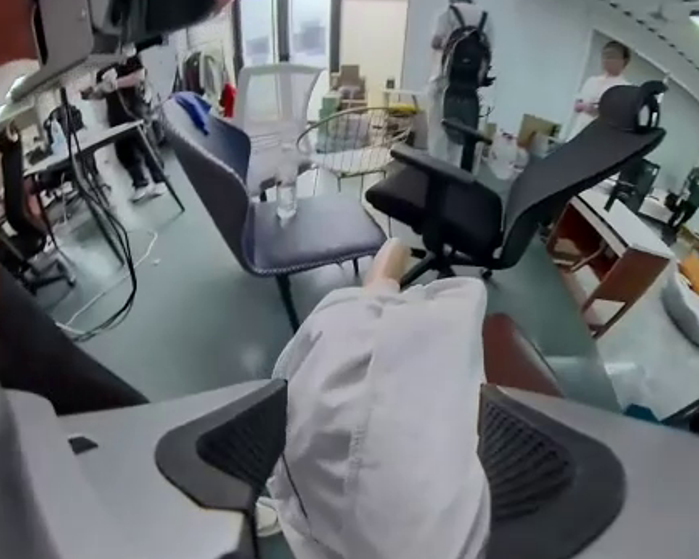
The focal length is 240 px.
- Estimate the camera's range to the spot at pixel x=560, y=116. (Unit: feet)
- 6.9 feet
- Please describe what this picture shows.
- The picture shows a wide-angle view of a cluttered indoor room with several chairs, desks and people in the background, and a person's leg in pale clothing in the foreground.
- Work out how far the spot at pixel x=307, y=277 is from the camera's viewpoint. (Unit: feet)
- 3.9 feet
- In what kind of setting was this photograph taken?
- A cluttered office or workshop
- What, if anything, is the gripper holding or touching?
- No object can clearly be seen being held by the gripper.
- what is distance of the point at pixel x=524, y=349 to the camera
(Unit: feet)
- 1.3 feet
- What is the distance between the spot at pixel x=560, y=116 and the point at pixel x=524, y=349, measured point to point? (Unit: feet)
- 12.5 feet
